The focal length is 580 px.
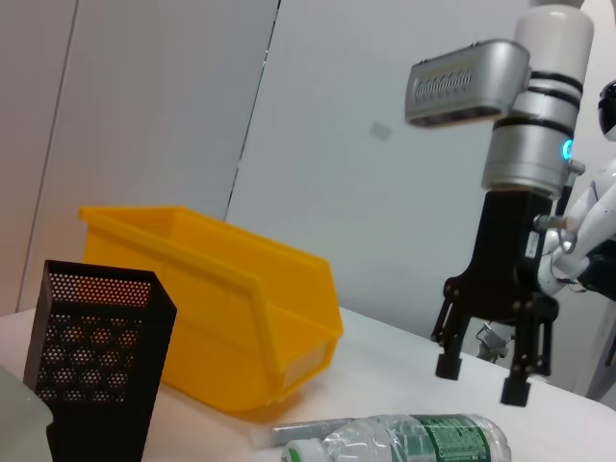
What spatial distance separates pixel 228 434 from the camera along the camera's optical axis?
1.465 ft

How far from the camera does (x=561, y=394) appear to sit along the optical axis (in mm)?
749

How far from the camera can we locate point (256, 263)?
0.580 metres

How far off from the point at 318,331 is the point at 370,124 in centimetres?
40.8

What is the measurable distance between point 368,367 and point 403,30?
0.476 meters

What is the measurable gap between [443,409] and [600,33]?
222.9 centimetres

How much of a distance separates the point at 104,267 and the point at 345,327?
16.64 inches

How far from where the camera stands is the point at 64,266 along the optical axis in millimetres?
396

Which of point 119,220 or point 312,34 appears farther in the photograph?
point 312,34

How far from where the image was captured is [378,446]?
1.291ft

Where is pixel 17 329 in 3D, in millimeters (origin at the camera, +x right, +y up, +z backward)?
(-250, -85, -521)

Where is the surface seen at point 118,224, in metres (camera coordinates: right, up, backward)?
(-0.151, 0.007, -0.487)

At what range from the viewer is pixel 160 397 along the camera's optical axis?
18.58 inches

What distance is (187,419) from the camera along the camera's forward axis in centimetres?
45.2

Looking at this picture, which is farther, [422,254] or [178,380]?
[422,254]

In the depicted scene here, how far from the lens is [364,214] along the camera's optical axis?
87.9cm

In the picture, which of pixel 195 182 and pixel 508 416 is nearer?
pixel 508 416

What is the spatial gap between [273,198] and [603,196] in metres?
1.396

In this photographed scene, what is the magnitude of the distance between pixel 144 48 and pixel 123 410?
1.270ft

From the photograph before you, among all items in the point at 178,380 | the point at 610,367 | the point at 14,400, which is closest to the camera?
the point at 14,400

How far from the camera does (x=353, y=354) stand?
0.682 m

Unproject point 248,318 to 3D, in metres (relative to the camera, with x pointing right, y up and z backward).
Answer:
(-0.040, -0.064, -0.444)

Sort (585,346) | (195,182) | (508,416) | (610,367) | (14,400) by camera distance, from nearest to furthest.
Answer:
(14,400), (508,416), (195,182), (610,367), (585,346)
